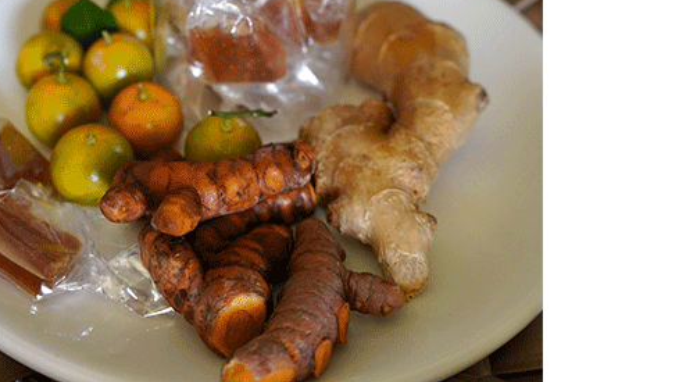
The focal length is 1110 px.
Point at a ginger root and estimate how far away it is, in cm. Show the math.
Location: (397, 145)
Opposite edges: (383, 272), (414, 9)
Span in the image = sqrt((414 - 383)^2 + (272 - 9)^2) = 265 px
Actual span: about 10.6 cm
Distance from the camera = focal length * actual span / span in the image = 1110 * 10.6 / 265 = 44.4 cm
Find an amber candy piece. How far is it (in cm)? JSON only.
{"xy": [21, 243], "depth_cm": 40.9}
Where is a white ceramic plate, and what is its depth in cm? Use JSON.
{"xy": [167, 346], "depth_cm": 38.7}
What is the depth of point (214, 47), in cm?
47.5
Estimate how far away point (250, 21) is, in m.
0.47
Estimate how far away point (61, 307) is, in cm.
40.1
